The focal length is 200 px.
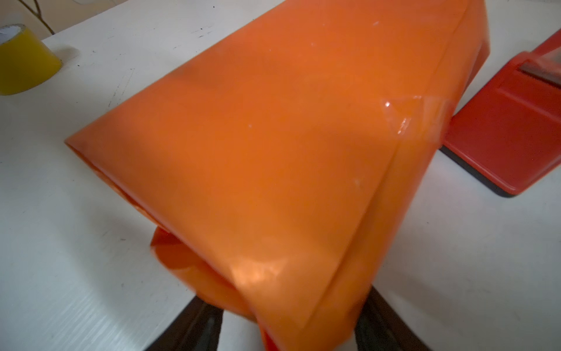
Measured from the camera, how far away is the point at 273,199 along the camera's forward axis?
0.207 feet

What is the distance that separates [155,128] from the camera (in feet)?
0.272

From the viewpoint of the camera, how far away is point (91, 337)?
0.111 m

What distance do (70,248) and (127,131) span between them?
0.126m

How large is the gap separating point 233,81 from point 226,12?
356mm

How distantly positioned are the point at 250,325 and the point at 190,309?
57mm

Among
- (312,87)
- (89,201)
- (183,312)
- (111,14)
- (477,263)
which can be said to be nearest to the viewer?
(183,312)

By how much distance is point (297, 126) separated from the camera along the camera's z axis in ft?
0.254

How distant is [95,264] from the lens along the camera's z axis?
13.4 cm

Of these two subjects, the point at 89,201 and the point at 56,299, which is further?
the point at 89,201

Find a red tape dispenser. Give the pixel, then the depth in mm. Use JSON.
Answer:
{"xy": [510, 137], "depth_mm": 114}

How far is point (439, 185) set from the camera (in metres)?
0.138

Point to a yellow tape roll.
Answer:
[24,60]

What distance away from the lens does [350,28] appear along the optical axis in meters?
0.108

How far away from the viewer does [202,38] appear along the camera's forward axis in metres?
0.306

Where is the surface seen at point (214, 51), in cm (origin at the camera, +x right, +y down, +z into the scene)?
(-4.2, -6.4, 11.3)

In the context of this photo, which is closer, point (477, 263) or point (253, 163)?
point (253, 163)

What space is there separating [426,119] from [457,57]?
4.2 cm

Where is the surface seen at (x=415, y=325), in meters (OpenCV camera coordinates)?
(0.066, 0.074, 0.100)
